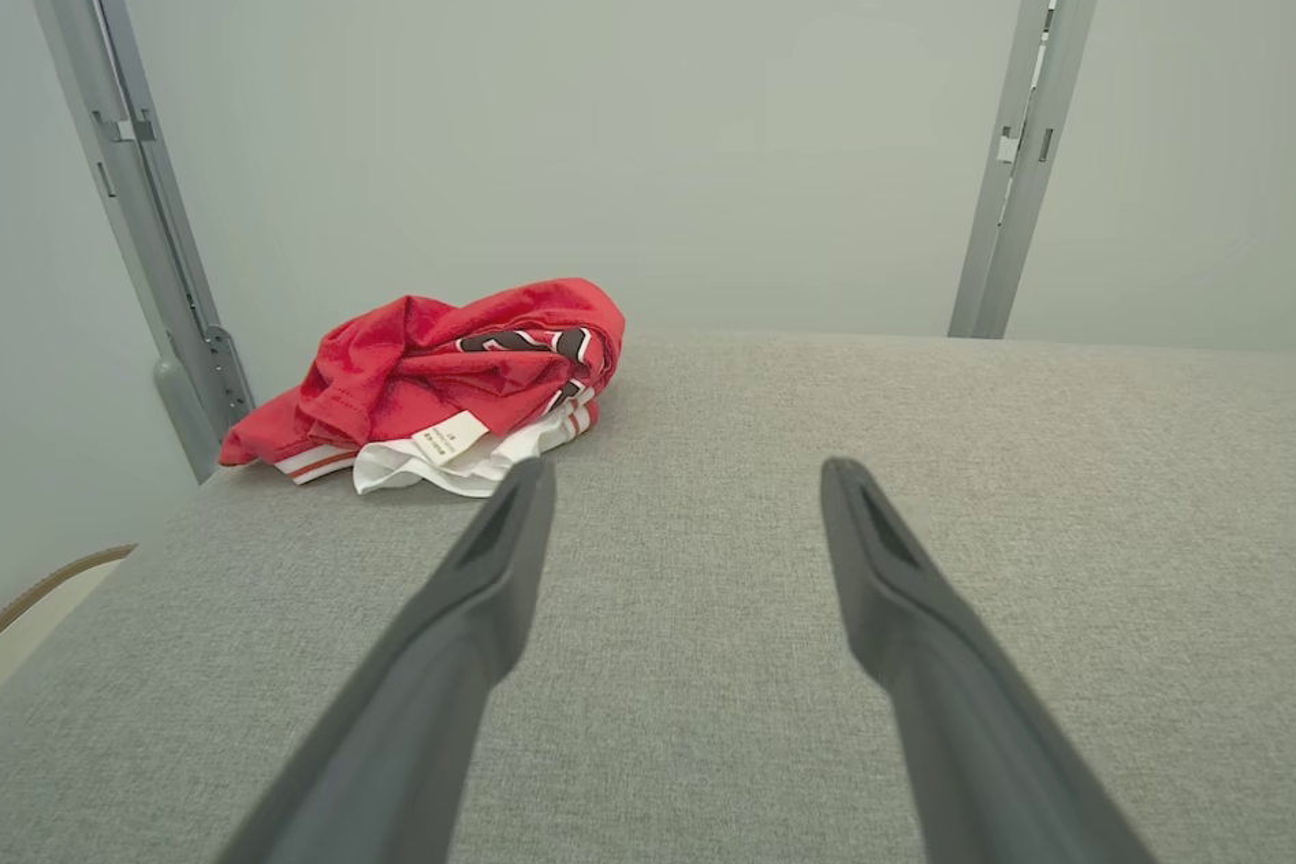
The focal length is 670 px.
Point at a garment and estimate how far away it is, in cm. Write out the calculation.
Position in the image: (499, 358)
Opposite edges: (259, 406), (621, 341)
Size in pixels = √((621 - 259)² + (406 - 341)²) = 368 px
True size ≈ 20.9 cm
Distance from the camera = focal length · true size / size in pixels = 670 · 20.9 / 368 = 38.1 cm
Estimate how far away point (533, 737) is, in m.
0.236
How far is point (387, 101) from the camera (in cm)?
75.5
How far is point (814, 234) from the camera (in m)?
0.811
